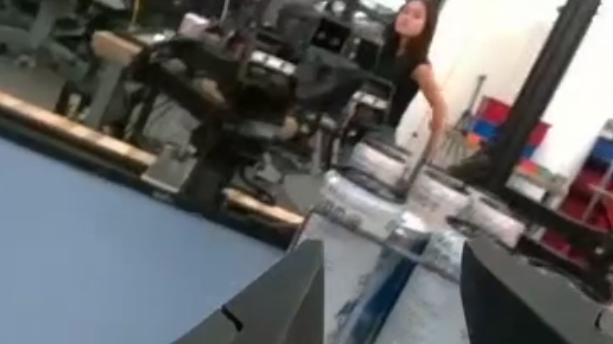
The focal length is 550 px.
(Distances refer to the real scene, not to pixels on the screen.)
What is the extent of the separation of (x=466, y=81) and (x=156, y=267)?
161.75 inches

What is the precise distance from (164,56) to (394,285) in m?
0.607

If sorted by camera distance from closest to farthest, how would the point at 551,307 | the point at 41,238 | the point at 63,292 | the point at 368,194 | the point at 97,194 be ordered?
the point at 551,307 < the point at 368,194 < the point at 63,292 < the point at 41,238 < the point at 97,194

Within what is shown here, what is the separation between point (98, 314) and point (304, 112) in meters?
0.304

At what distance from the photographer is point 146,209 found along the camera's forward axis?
688 mm

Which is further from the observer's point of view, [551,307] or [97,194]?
[97,194]

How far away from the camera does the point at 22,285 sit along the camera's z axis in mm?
433

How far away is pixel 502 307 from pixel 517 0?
15.369 ft

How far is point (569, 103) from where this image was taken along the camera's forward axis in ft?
12.880

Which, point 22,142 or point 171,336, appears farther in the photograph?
point 22,142

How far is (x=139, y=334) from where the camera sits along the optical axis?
440 millimetres

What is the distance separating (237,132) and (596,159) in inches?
154.13

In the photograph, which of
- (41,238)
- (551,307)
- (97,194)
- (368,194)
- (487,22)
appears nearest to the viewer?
(551,307)

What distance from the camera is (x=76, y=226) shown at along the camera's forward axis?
1.836 ft

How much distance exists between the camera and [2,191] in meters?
0.558

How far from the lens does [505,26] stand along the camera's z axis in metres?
4.254

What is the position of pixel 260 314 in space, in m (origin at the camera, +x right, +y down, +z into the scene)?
(-0.006, 0.019, 0.073)

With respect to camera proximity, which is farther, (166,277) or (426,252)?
(166,277)

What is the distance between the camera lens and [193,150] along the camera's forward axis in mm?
770

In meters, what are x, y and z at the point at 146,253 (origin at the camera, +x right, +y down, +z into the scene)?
(-0.164, 0.084, 0.575)

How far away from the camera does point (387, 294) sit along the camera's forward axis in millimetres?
388

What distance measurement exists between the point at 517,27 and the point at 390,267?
4.334 meters

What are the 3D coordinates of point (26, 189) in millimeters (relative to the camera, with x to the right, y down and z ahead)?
(-290, 18, 585)
